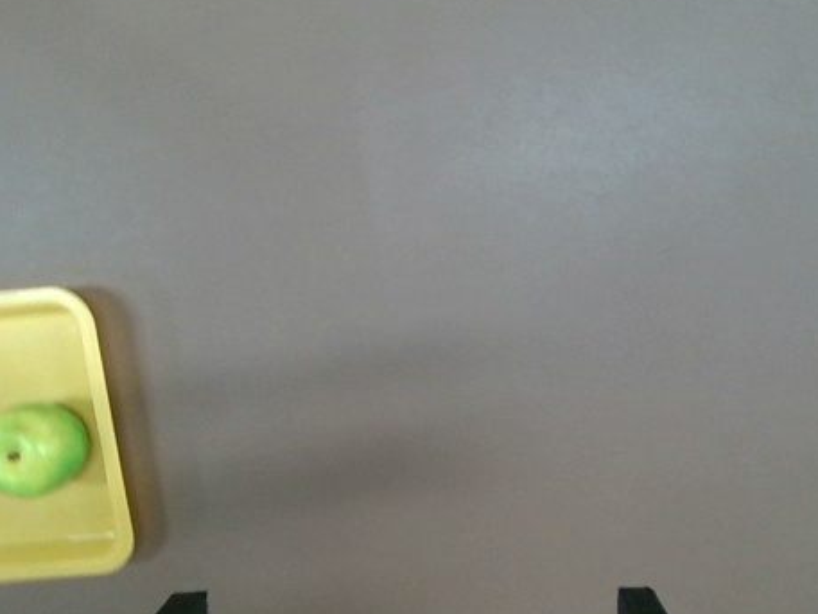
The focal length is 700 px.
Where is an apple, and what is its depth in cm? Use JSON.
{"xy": [34, 447], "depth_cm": 57.3}
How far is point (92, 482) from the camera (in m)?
0.645
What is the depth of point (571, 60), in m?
0.572
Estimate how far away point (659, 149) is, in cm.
58.2
